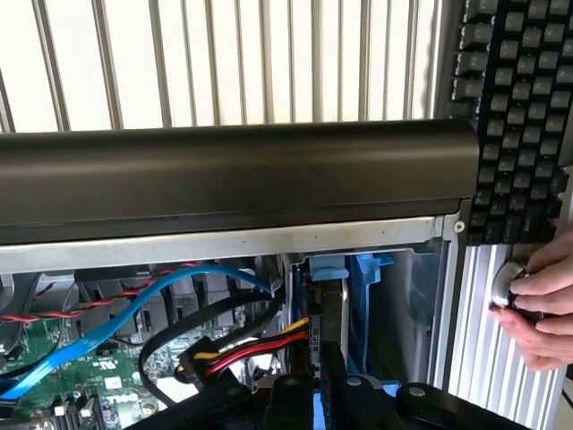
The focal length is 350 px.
**Question:** Work out how far pixel (x=254, y=211) is from the round knob at (x=506, y=284). Report lengths in cm.
**Answer:** 33.0 centimetres

**Question:** Work out how far pixel (x=93, y=325) is from pixel (x=90, y=171). Report lengths in cm.
**Answer:** 13.7 centimetres

**Question:** Work out how far pixel (x=396, y=104) is from pixel (x=232, y=409). Report lengths in cm.
**Answer:** 27.8 centimetres

**Question:** Work out how far pixel (x=247, y=88) is from pixel (x=476, y=229). Report lengths in cm.
**Answer:** 23.1 centimetres

**Question:** Distance of pixel (x=396, y=104) from the lens (cm)?
**Answer:** 30.1 centimetres

